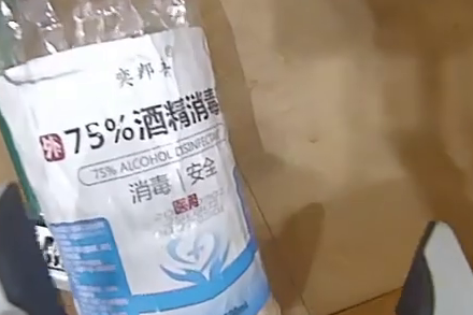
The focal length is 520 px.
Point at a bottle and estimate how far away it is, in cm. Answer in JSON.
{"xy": [90, 43], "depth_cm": 13.6}
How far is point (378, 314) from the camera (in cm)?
20.9
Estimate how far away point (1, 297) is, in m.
0.09
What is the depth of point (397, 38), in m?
0.18
